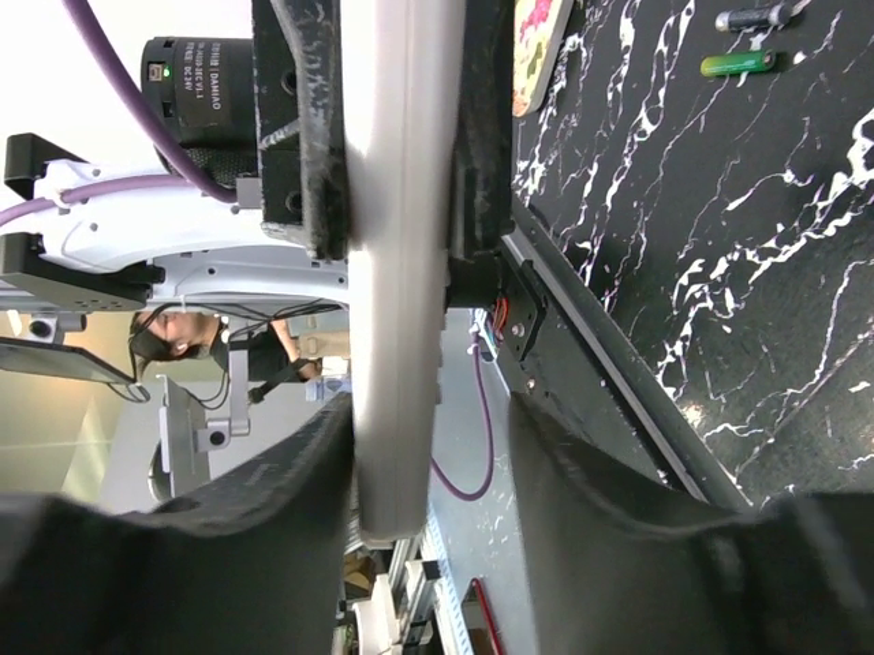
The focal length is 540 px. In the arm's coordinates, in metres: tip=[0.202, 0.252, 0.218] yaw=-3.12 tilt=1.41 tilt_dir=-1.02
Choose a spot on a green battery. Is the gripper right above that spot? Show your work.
Green battery: at (757, 60)
Going straight down, the gripper lands: right of the picture
Offset right in the picture ≈ -0.043 m
Offset up in the picture ≈ 0.179 m
Picture right, in the arm's axes = (cos(yaw), sin(yaw)) = (cos(-3.12), sin(-3.12)) = (-1.000, -0.022)
Picture up, in the arm's axes = (-sin(yaw), cos(yaw)) = (0.022, -1.000)
Move = offset right × picture right + offset up × picture up = -0.043 × (-1.000, -0.022) + 0.179 × (0.022, -1.000) = (0.047, -0.178) m
Target = tip + move = (0.202, 0.252) + (0.047, -0.178) = (0.249, 0.074) m
Distance to move = √(0.047² + (-0.178)²) = 0.184 m
Lined up (within 0.02 m)? 0.184 ≥ 0.02, so no
